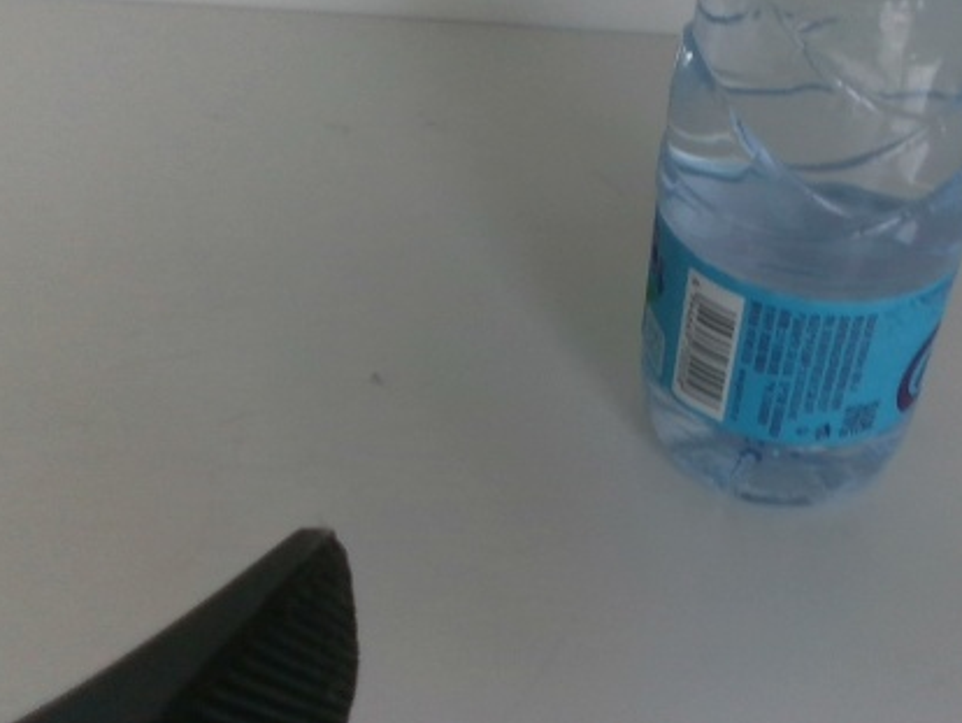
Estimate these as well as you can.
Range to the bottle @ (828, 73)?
18.4cm
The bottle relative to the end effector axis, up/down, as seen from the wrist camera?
Up 4.7cm
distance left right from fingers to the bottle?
Right 3.0cm
